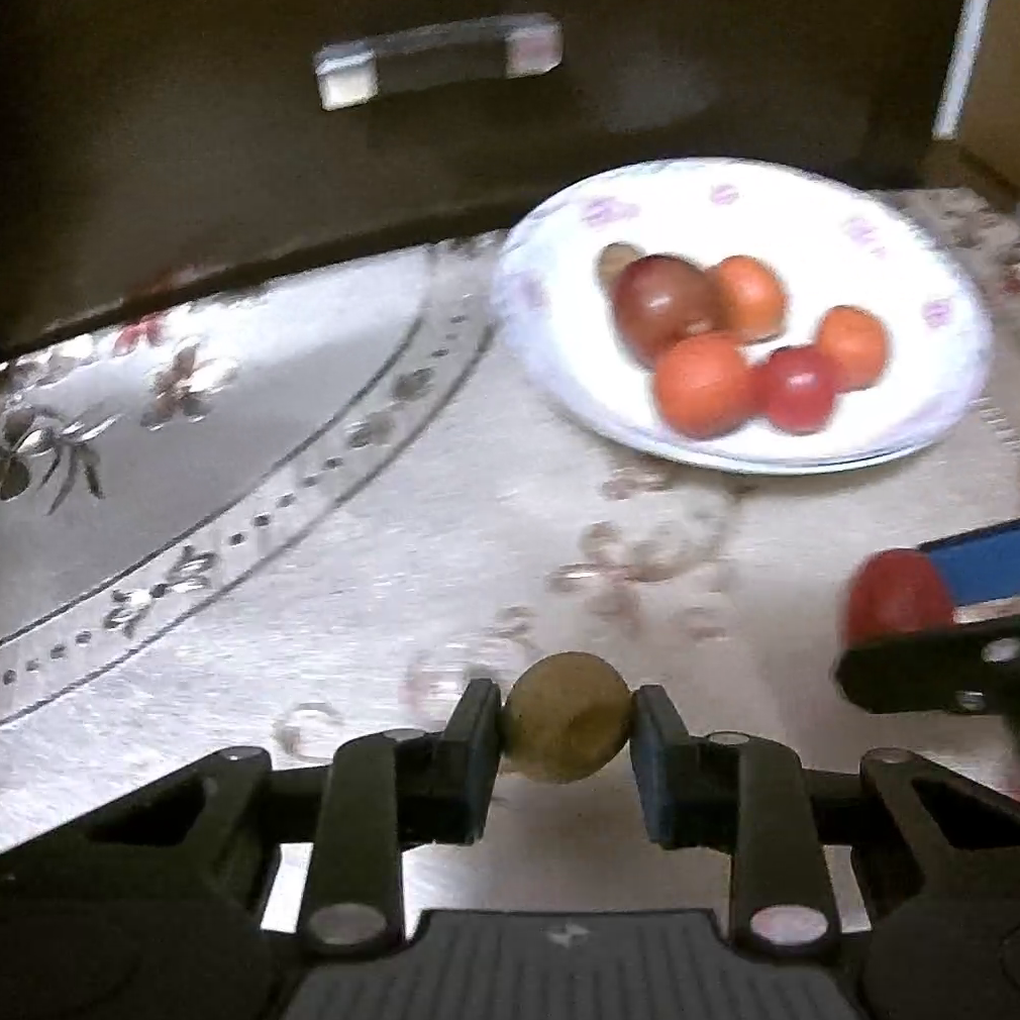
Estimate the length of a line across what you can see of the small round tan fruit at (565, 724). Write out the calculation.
True size ≈ 2.7 cm
Opposite edges: (554, 783), (580, 652)
Apparent size = √((580 − 554)² + (783 − 652)²) = 134 px
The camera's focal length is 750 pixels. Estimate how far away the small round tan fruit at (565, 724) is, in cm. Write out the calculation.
Distance = focal length × true size ÷ apparent size = 750 × 2.7 ÷ 134 = 15.1 cm
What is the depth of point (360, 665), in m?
0.200
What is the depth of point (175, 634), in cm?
20.3
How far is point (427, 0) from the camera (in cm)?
22.7
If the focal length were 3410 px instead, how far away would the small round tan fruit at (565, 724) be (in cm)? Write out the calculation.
Distance = focal length × true size ÷ apparent size = 3410 × 2.7 ÷ 134 = 68.7 cm
